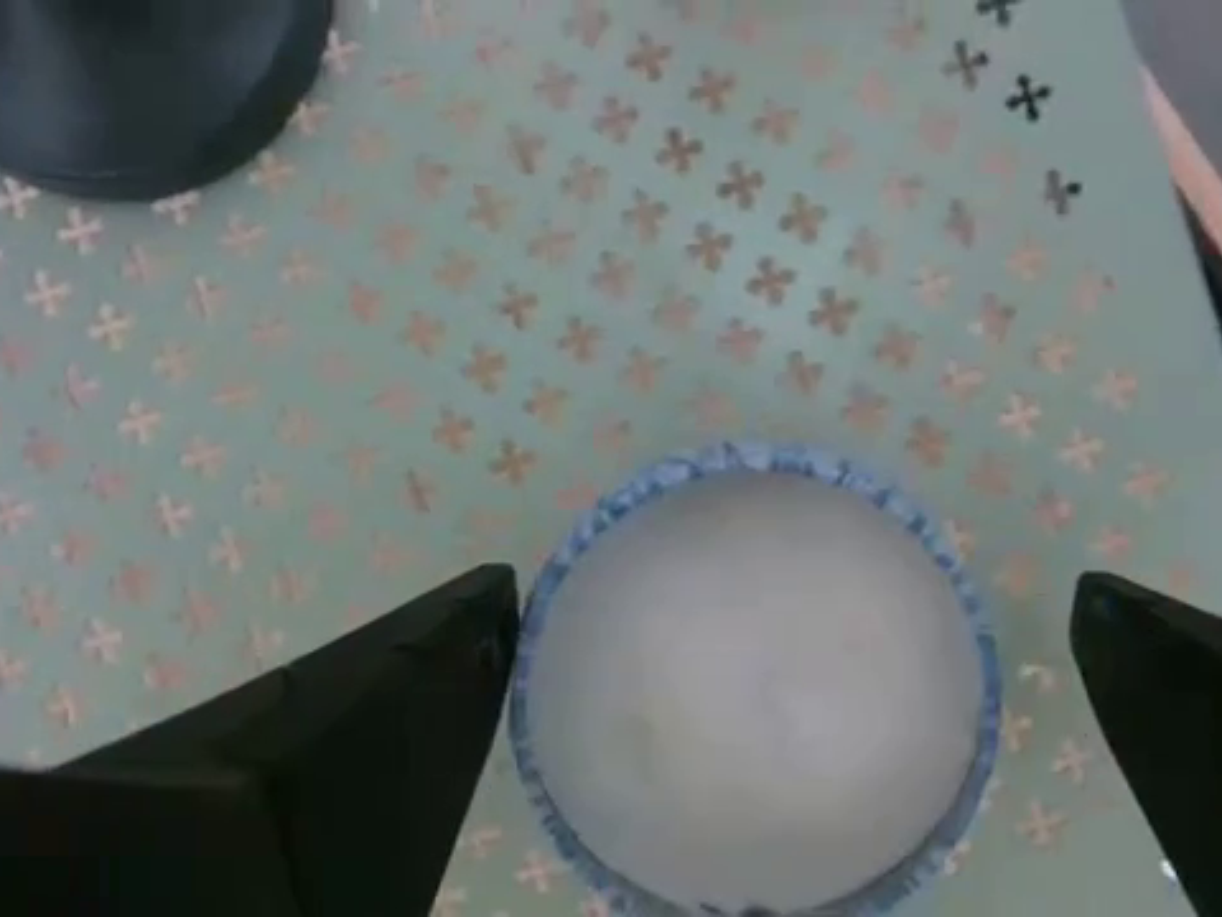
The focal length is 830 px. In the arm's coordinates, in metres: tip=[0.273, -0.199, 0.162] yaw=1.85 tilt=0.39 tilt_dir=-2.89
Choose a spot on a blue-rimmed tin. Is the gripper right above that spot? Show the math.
Blue-rimmed tin: at (754, 676)
Going straight down, the gripper lands at: (797, 599)
Gap right in the image ≈ -0.006 m
Gap up in the image ≈ -0.010 m
Image right, in the arm's axes = (cos(yaw), sin(yaw)) = (cos(1.85), sin(1.85)) = (-0.276, 0.961)
Image up, in the arm's axes = (-sin(yaw), cos(yaw)) = (-0.961, -0.276)
Move = gap right · image right + gap up · image up = -0.006 · (-0.276, 0.961) + (-0.010) · (-0.961, -0.276) = (0.011, -0.003) m
Goal = tip + move = (0.273, -0.199) + (0.011, -0.003) = (0.284, -0.202) m
Length of the move = √(0.011² + (-0.003)²) = 0.011 m
Lined up (within 0.02 m)? 0.011 < 0.02, so yes
